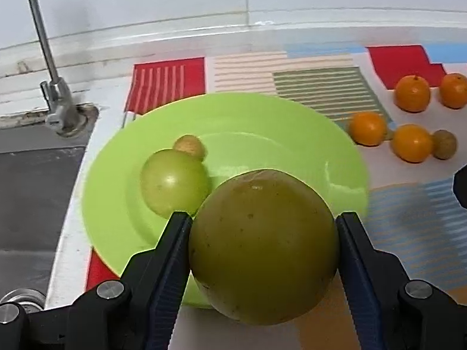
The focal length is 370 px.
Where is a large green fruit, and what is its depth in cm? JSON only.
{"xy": [262, 242], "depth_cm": 9.2}
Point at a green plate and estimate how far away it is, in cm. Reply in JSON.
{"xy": [245, 132], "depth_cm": 33.6}
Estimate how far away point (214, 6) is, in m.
0.425
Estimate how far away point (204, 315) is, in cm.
20.1
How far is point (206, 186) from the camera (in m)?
0.254
